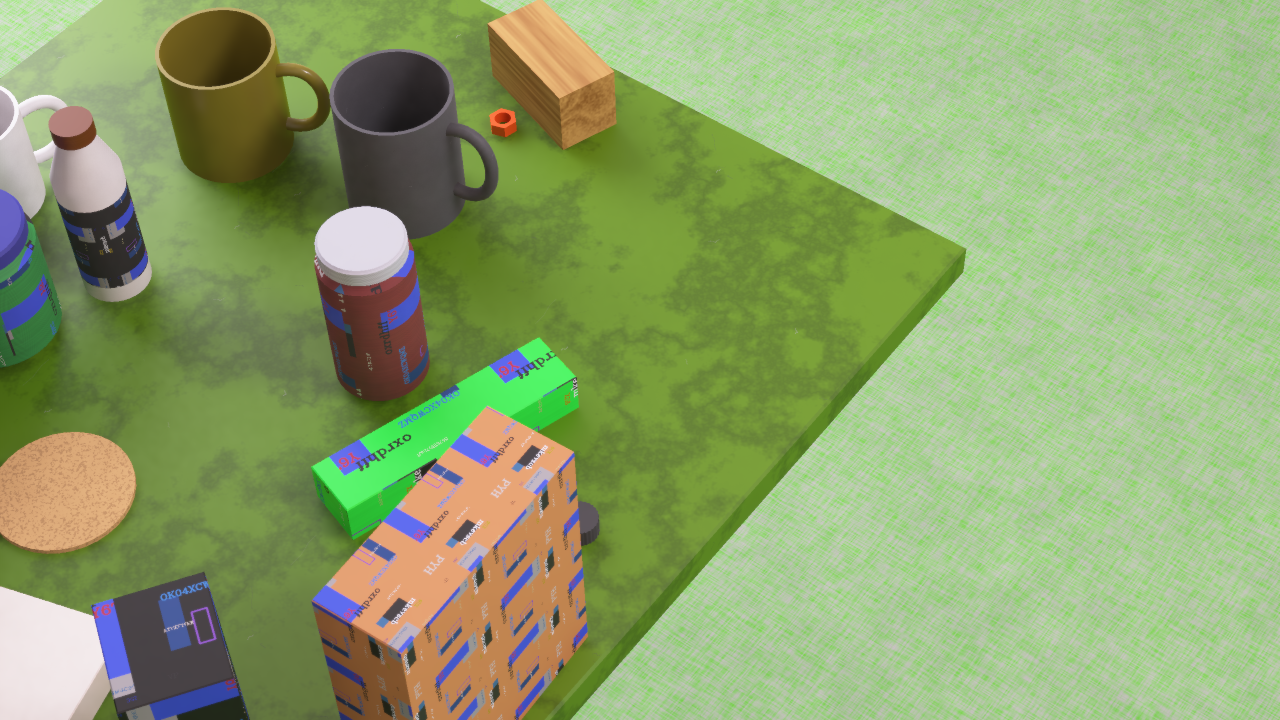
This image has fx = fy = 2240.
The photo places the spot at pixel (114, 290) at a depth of 1.63 meters.
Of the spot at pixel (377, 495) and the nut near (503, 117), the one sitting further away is the nut near (503, 117).
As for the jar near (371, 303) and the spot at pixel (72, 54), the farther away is the spot at pixel (72, 54).
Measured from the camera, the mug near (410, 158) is 1.61 meters away.
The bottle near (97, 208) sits 1.56 meters from the camera.
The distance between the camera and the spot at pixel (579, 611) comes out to 1.41 meters.
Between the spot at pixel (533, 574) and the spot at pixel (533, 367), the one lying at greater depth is the spot at pixel (533, 367).
